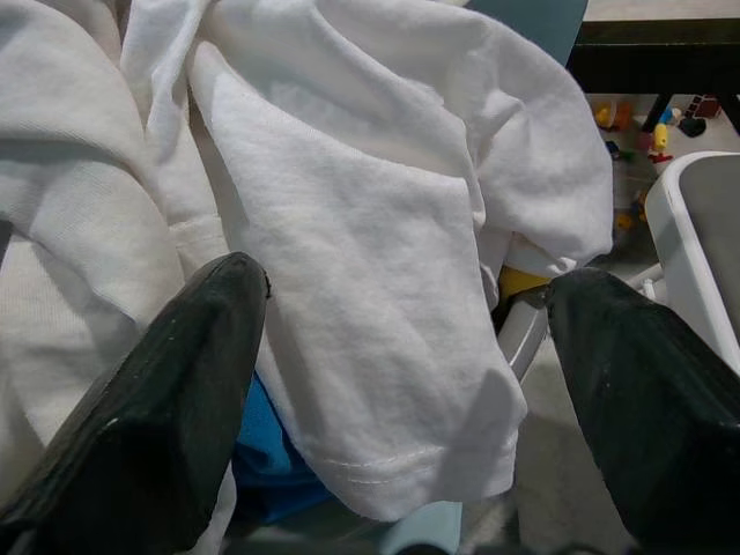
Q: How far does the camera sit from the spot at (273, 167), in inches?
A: 4.4in
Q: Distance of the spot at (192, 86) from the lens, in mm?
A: 116mm
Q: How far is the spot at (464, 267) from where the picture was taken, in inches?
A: 4.8in
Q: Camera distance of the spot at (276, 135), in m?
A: 0.113m
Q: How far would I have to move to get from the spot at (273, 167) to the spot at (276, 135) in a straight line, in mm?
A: 8mm
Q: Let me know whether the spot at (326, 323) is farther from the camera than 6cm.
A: yep
